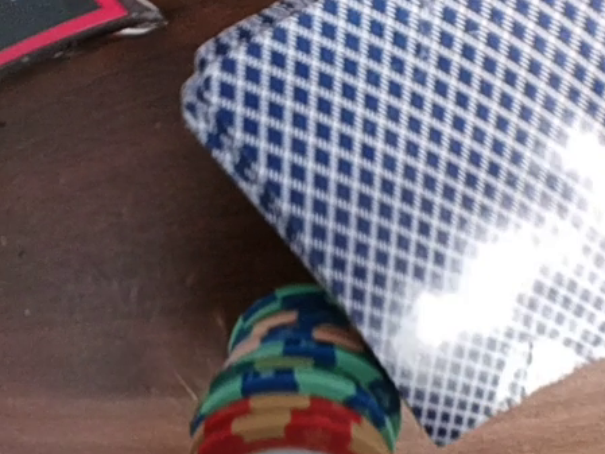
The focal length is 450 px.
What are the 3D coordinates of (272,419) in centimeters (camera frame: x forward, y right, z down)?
(7.0, -0.5, 3.2)

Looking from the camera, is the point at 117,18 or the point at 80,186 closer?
the point at 117,18

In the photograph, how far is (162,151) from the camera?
0.092 meters

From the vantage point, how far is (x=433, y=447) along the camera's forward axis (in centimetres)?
11.7

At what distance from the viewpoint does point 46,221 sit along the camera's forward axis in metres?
0.097

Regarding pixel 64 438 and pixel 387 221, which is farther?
pixel 64 438

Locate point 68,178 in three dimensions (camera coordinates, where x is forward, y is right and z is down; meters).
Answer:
(0.094, -0.053, -0.012)

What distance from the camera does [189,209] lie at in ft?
0.315

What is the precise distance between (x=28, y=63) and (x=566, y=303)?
0.112 m

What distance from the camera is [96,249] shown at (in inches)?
3.91

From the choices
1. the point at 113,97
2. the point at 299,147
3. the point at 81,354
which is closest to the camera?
the point at 299,147

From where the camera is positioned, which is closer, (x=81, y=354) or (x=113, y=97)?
(x=113, y=97)

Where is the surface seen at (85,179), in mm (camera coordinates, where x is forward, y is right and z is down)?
(94, -49, -11)

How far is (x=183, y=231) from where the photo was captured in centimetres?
9.7

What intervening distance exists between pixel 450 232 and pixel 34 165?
90 millimetres

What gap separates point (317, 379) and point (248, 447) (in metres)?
0.017

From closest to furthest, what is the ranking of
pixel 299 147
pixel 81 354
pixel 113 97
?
pixel 299 147
pixel 113 97
pixel 81 354

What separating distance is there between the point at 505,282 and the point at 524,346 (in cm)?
1.5

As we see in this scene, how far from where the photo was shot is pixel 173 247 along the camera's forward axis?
9.9 cm

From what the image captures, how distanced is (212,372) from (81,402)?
0.044m

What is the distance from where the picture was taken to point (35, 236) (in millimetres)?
98

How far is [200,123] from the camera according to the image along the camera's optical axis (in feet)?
0.208

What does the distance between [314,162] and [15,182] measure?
77 mm
